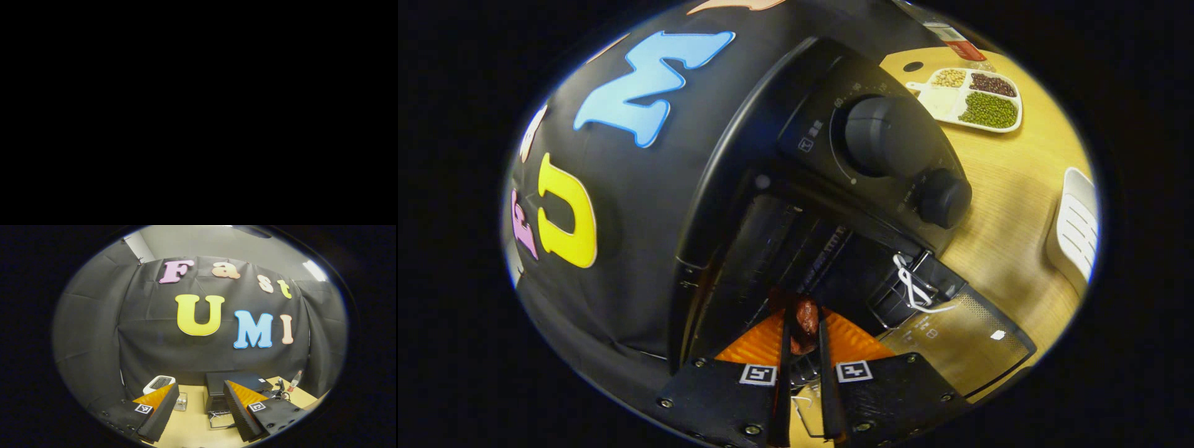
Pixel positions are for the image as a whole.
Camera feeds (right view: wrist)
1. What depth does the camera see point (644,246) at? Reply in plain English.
I'd say 13.1 inches.
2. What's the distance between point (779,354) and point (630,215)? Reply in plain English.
Just about 16.1 inches.
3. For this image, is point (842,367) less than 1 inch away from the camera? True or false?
false
